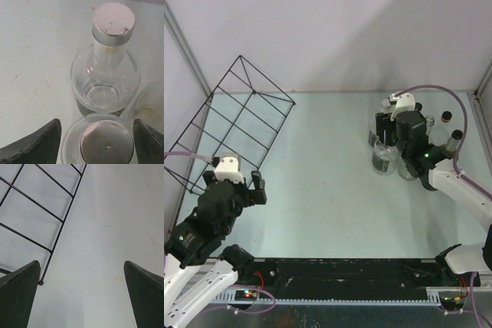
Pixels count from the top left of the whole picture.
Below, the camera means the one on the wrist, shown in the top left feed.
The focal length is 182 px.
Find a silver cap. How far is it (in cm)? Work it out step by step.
Location: (113, 19)
Endpoints: (93, 22), (134, 27)
Size in the image = √((134 - 93)² + (27 - 22)²) = 41 px
True size ≈ 3.0 cm
Distance = focal length · true size / size in the image = 182 · 3.0 / 41 = 13.3 cm
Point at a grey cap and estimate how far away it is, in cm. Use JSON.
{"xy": [106, 147], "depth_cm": 10.6}
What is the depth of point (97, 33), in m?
0.136
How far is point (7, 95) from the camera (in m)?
0.357
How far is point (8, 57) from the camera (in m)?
0.384
